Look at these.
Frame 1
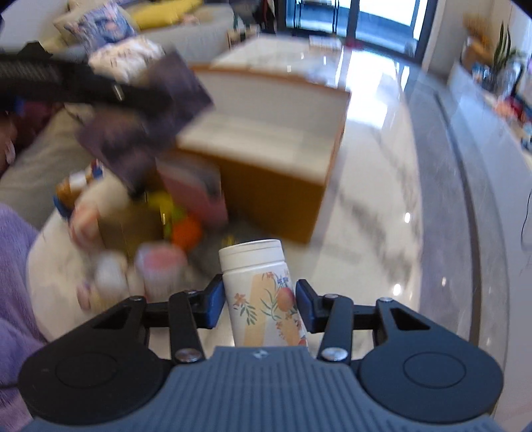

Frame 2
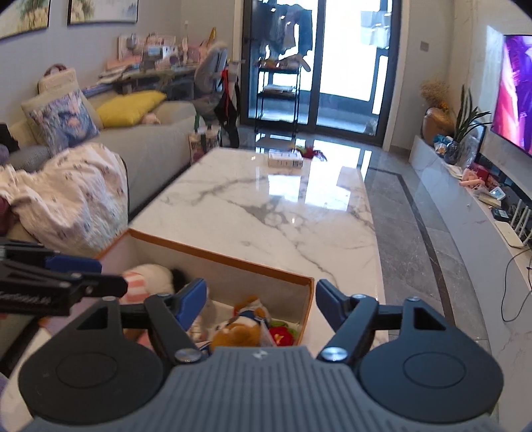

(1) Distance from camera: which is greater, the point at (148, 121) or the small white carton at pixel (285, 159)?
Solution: The point at (148, 121).
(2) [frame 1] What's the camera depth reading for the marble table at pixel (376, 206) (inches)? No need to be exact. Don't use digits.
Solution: Thirteen inches.
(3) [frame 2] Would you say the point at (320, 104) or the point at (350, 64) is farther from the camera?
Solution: The point at (320, 104).
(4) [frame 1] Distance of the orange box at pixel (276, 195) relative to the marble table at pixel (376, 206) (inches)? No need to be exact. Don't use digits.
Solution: Seven inches.
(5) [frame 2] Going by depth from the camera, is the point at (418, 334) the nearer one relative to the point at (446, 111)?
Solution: Yes.
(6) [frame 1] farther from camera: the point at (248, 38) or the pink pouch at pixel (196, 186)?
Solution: The point at (248, 38).
